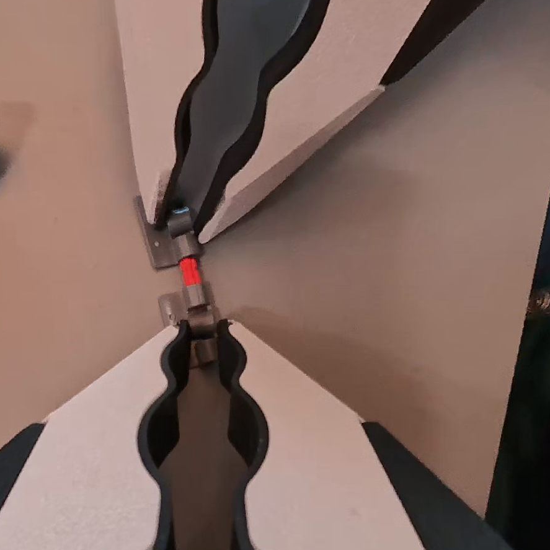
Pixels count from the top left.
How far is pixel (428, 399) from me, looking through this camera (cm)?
17.2cm
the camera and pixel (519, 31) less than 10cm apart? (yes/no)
No
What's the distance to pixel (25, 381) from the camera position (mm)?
135mm
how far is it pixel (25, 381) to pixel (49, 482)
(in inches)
2.9in
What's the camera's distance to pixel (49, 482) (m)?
0.072m
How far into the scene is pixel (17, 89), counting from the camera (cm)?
16.0cm
